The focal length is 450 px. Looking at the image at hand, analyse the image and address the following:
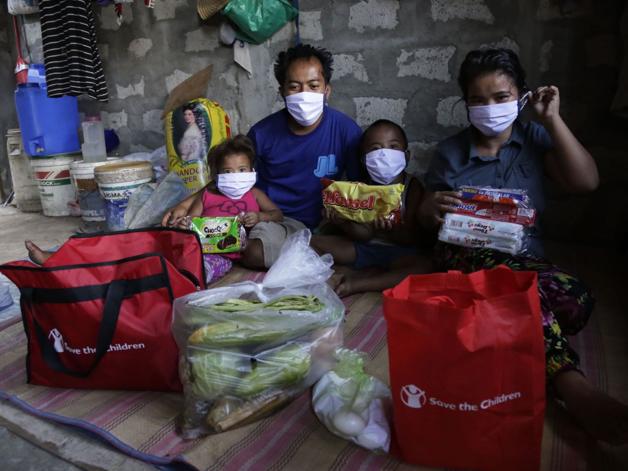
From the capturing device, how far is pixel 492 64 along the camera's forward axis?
167 cm

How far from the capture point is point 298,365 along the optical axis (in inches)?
48.3

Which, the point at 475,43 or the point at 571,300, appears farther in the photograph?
the point at 475,43

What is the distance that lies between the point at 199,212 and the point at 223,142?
0.40m

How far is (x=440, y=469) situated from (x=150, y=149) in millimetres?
3660

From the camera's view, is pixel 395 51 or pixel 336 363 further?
pixel 395 51

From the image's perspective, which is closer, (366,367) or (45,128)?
(366,367)

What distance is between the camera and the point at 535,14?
2.32 m

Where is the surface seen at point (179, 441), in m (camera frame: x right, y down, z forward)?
(-0.36, 0.55, 1.19)

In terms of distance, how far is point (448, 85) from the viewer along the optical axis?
2599 millimetres

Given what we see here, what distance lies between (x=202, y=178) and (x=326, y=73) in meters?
1.20

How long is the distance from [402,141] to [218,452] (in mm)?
1561

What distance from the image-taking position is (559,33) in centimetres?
229

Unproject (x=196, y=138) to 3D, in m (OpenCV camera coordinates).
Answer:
(-0.81, -0.66, 3.08)

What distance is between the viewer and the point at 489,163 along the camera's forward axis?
1.80m

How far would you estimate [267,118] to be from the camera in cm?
255

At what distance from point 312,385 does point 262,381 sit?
24 centimetres

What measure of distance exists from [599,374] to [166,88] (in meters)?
3.54

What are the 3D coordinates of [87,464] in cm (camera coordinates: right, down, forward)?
(-59, 59, 116)

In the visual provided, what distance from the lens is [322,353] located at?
50.8 inches

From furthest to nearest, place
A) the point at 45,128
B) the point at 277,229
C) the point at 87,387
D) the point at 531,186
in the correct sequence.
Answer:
the point at 45,128 → the point at 277,229 → the point at 531,186 → the point at 87,387

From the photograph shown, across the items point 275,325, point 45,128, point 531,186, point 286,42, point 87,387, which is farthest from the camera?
point 45,128

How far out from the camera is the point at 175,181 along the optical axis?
2846 millimetres
